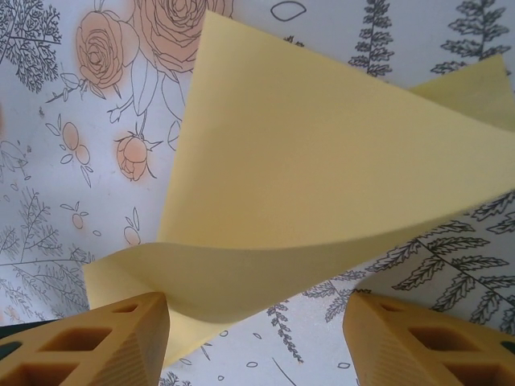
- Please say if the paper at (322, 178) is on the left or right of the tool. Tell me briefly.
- Relative to the gripper, the paper at (322, 178) is on the right.
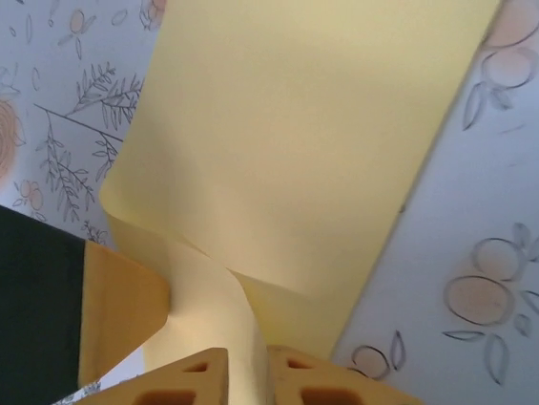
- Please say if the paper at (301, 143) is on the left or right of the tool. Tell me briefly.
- Relative to the gripper, the paper at (301, 143) is on the right.
